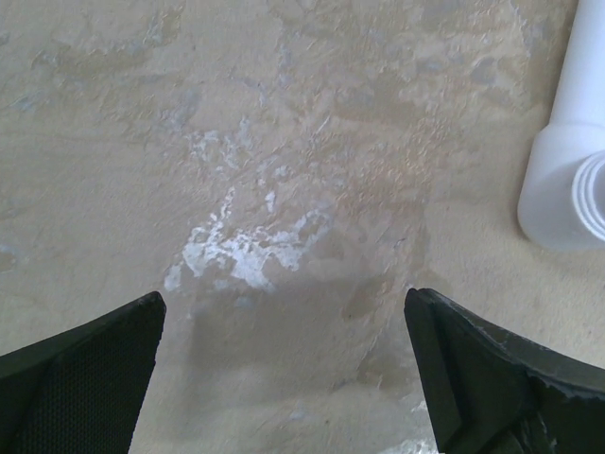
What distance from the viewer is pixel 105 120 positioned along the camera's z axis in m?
0.191

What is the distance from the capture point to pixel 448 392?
0.117m

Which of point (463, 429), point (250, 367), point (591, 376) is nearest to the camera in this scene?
point (591, 376)

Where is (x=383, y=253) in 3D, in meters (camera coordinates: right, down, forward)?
(0.036, 0.012, 0.181)

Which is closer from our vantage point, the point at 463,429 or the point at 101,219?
the point at 463,429

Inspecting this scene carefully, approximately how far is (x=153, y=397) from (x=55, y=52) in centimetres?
16.7

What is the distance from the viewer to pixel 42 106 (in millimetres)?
193

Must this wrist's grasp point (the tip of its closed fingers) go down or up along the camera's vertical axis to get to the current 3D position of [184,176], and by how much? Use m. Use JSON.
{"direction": "up", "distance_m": 0.049}

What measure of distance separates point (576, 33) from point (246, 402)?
216mm

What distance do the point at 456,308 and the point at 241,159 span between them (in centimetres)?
11.5

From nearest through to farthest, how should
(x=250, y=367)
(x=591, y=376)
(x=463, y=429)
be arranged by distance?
1. (x=591, y=376)
2. (x=463, y=429)
3. (x=250, y=367)

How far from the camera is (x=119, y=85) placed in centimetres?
19.3

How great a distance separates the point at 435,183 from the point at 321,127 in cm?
5.8

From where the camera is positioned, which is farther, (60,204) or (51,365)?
(60,204)

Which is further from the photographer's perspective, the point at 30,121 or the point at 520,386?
the point at 30,121

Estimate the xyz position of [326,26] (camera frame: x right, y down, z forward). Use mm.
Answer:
(12, -97, 195)

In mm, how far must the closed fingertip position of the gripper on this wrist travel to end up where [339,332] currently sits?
40

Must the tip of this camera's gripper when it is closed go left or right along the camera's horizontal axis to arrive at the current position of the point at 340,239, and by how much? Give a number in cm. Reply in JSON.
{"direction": "right", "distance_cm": 2.1}

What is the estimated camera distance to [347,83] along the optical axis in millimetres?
191

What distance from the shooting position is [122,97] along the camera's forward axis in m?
0.192

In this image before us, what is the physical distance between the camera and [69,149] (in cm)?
19.0

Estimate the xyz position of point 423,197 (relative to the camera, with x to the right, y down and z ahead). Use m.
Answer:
(0.055, -0.014, 0.184)

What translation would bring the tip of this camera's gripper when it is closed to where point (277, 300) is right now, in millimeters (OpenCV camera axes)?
(-7, 7, 31)

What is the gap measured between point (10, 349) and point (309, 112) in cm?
17.0

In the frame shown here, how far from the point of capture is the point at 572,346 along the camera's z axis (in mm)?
174

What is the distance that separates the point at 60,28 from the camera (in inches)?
7.78
